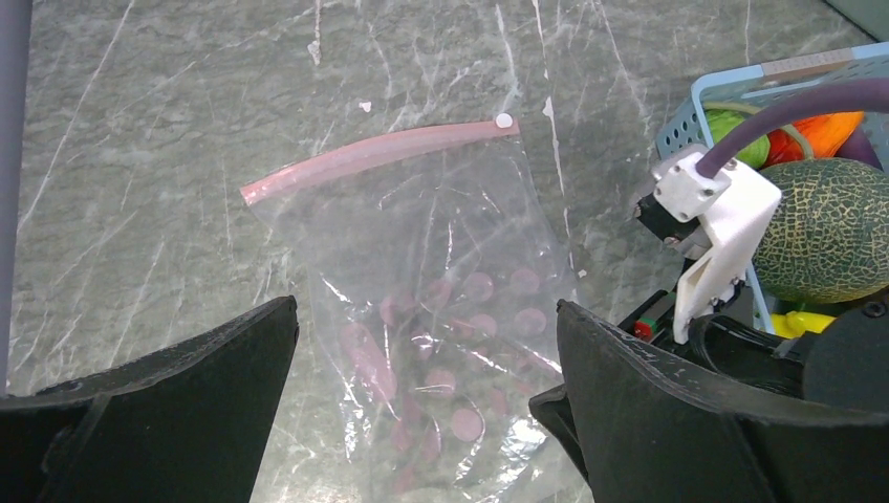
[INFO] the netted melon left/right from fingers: 10.6 in right
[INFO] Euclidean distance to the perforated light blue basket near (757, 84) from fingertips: 15.1 in
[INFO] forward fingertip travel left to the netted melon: 4.6 in
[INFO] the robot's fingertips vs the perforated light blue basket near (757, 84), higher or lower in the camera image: lower
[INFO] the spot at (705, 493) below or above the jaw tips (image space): below
